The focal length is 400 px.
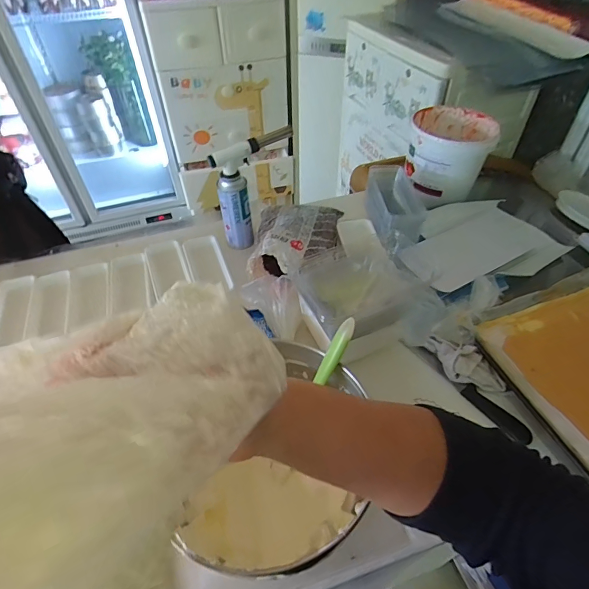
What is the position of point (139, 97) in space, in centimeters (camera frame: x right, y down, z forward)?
(-80.8, -102.6, 206.7)

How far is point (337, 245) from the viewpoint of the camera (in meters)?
0.89

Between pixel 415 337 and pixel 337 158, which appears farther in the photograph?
pixel 337 158

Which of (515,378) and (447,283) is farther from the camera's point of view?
(447,283)

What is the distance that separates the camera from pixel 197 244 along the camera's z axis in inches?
37.29

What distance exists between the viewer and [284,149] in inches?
84.79

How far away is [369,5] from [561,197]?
0.93 m

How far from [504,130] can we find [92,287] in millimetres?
1343

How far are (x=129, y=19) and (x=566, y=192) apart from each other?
72.85 inches

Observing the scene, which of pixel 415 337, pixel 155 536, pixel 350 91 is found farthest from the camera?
pixel 350 91

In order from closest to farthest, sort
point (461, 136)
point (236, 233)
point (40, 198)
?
1. point (236, 233)
2. point (461, 136)
3. point (40, 198)

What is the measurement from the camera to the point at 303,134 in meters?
1.95

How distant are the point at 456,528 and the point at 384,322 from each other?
17.50 inches

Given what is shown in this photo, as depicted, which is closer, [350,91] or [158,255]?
[158,255]

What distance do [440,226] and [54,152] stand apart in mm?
1887

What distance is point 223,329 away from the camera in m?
0.16

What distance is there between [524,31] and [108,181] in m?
2.10

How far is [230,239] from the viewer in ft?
3.08

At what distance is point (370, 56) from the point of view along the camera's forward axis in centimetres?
132.2

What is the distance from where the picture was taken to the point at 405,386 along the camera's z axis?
0.71 m

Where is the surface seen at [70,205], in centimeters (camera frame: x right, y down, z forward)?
(-123.2, -48.6, 217.8)

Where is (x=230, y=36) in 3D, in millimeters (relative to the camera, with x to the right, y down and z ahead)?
(-273, -1106, 1702)

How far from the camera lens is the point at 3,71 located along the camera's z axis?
1679mm
